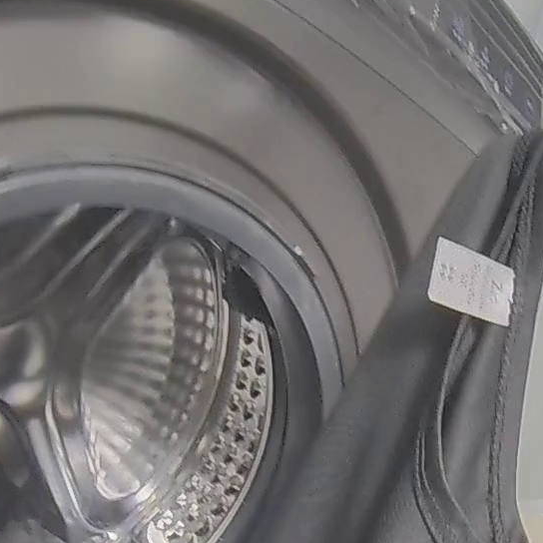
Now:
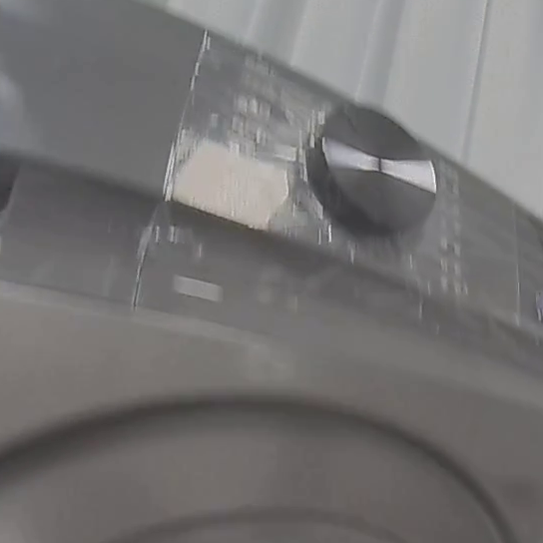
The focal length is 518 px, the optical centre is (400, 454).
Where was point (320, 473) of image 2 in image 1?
[221, 103]
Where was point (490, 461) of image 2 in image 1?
[388, 153]
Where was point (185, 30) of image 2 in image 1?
out of view
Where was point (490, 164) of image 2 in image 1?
out of view
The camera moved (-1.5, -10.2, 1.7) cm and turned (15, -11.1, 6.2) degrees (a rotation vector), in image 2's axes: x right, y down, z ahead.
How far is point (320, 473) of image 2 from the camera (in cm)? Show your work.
Match in image 1: (221, 103)
Lens distortion: too large to triangulate
Estimated depth ≈ 23.1 cm
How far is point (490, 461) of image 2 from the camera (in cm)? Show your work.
Match in image 1: (388, 153)
Lens distortion: too large to triangulate
Estimated depth ≈ 28.8 cm
